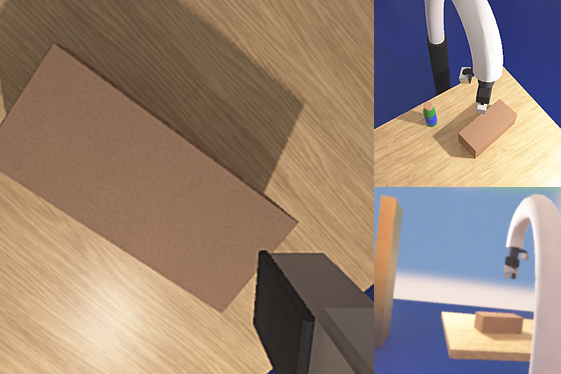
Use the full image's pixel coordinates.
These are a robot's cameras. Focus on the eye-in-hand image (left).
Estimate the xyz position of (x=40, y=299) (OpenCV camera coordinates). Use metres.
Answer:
(-0.131, 0.101, 0.349)

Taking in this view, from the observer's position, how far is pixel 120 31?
0.989ft

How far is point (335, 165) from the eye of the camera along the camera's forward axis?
1.168ft

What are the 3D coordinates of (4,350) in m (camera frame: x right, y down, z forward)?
(-0.168, 0.151, 0.357)

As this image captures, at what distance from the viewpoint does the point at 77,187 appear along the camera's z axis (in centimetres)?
25.4

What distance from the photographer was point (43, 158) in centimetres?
24.6

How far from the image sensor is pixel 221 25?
0.31m

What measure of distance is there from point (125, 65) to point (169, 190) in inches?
4.44

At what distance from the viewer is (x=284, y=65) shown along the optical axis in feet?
1.07

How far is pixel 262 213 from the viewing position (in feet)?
0.91

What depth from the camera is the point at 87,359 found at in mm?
371

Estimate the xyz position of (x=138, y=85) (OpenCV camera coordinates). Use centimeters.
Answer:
(-3.9, -8.0, 31.4)

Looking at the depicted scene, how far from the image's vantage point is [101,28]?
0.30m
